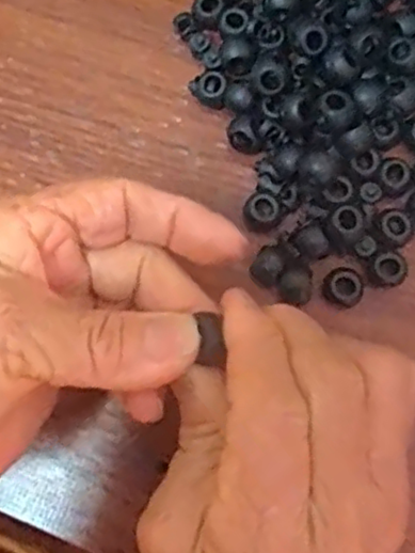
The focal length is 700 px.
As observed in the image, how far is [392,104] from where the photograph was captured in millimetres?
267

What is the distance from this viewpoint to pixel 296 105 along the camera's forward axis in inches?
10.54

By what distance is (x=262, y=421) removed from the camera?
0.597ft

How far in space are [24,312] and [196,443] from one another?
0.208ft

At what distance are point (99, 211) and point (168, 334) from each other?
4.4 centimetres

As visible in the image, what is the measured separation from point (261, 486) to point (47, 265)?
0.091 meters

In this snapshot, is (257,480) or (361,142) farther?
(361,142)

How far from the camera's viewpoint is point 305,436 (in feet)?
0.602

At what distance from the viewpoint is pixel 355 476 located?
0.188 meters

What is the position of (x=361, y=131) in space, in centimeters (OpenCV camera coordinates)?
(6.0, -5.7, 26.8)

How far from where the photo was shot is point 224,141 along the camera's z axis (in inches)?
11.32

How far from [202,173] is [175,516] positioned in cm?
14.1

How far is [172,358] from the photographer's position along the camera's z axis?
0.203m

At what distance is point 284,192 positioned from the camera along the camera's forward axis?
0.278m

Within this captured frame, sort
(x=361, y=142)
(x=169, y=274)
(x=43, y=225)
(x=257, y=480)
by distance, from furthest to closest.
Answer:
(x=361, y=142) > (x=169, y=274) > (x=43, y=225) > (x=257, y=480)

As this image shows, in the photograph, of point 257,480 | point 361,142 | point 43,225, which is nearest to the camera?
point 257,480

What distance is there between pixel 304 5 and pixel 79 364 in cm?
17.9

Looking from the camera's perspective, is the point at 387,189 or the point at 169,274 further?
the point at 387,189

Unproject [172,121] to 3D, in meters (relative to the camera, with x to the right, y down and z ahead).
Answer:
(-0.015, -0.067, 0.294)

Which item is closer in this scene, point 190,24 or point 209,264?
point 209,264

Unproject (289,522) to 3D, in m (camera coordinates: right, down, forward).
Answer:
(0.020, 0.060, 0.176)

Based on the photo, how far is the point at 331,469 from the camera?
186 millimetres

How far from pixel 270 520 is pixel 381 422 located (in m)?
0.042
